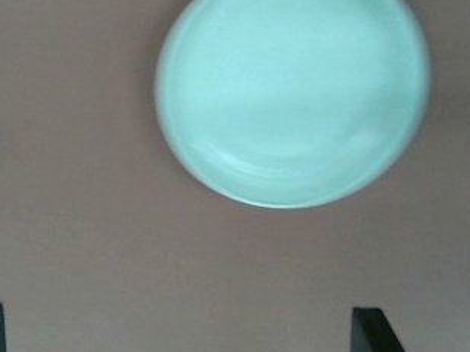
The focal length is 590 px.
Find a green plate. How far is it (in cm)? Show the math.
Pixel: (291, 83)
Edges: (156, 82), (427, 82)
Size in the image = 427 − 156 = 271 px
Physical size ≈ 20.3 cm
Depth = focal length × physical size / size in the image = 590 × 20.3 / 271 = 44.2 cm
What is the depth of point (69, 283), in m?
0.525
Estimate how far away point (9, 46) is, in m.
0.444
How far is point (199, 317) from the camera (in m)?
0.547
